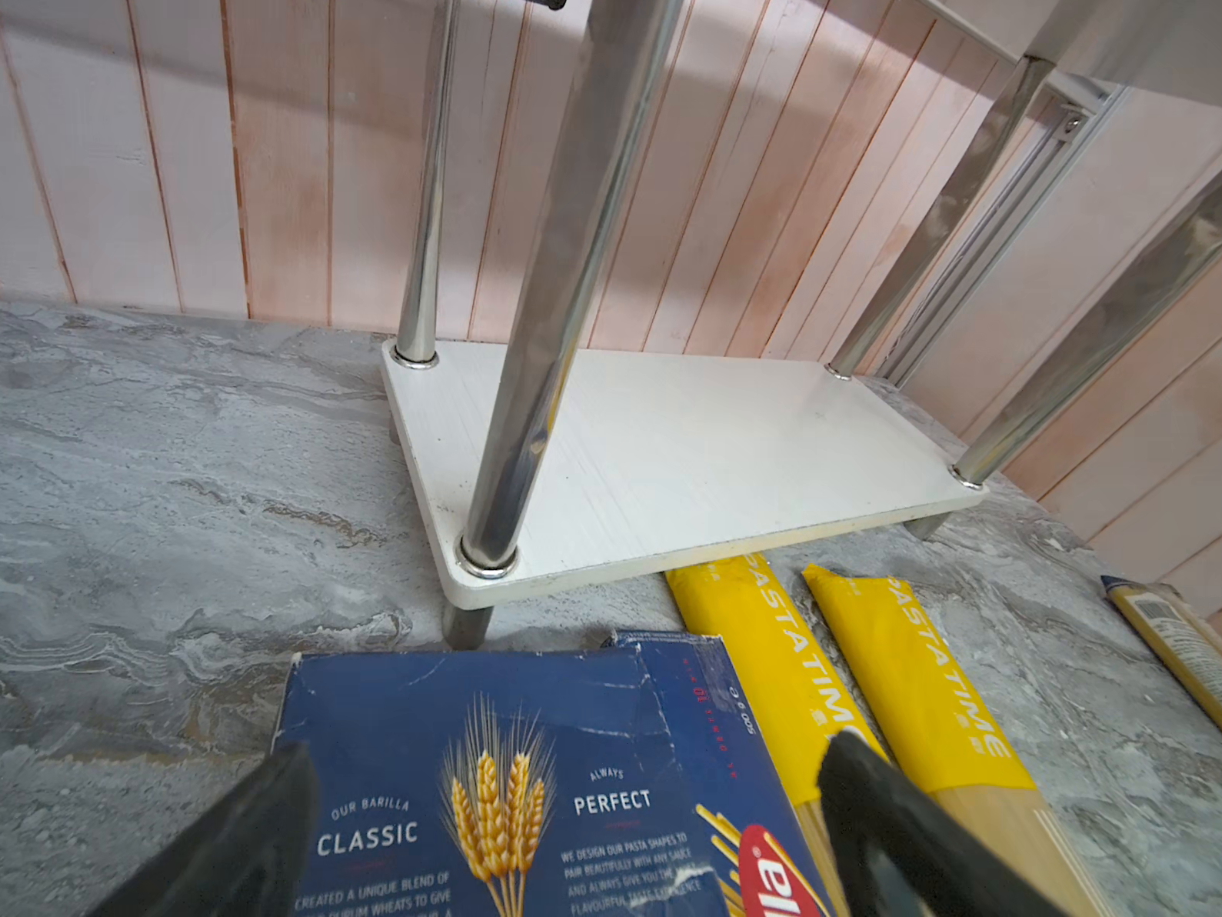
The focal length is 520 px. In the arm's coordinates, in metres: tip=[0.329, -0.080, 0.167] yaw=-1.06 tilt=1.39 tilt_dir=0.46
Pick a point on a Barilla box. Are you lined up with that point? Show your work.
Barilla box: pixel (507, 799)
Going straight down, the gripper lands at: (491, 901)
Error right in the image: about 0.003 m
Error up in the image: about 0.025 m
Image right, in the arm's axes = (cos(yaw), sin(yaw)) = (cos(-1.06), sin(-1.06)) = (0.489, -0.872)
Image up, in the arm's axes = (-sin(yaw), cos(yaw)) = (0.872, 0.489)
Move = error right * image right + error up * image up = 0.003 * (0.489, -0.872) + 0.025 * (0.872, 0.489) = (0.023, 0.010) m
Target = tip + move = (0.329, -0.080) + (0.023, 0.010) = (0.352, -0.070) m
Distance to move = sqrt(0.023^2 + 0.010^2) = 0.025 m
Lined up (within 0.02 m)? 0.025 >= 0.02, so no
